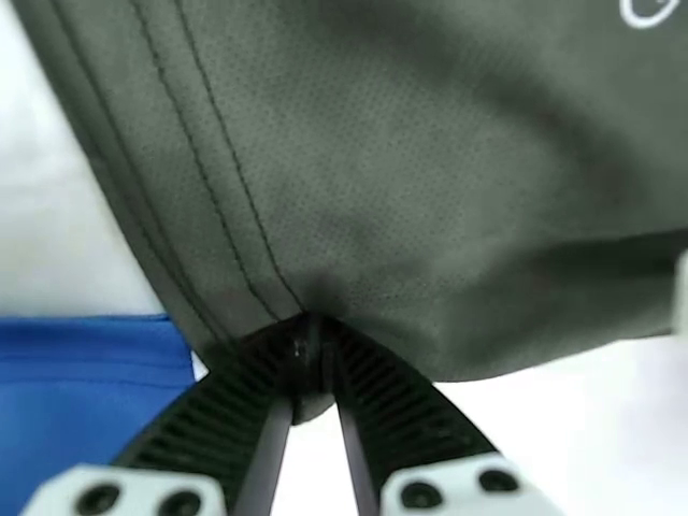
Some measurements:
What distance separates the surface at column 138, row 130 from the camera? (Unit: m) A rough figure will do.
~0.10 m
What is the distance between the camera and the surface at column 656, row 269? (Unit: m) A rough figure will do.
~0.12 m
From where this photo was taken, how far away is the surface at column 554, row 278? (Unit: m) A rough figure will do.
~0.12 m
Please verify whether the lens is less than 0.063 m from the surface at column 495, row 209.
No
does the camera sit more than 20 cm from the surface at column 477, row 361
No
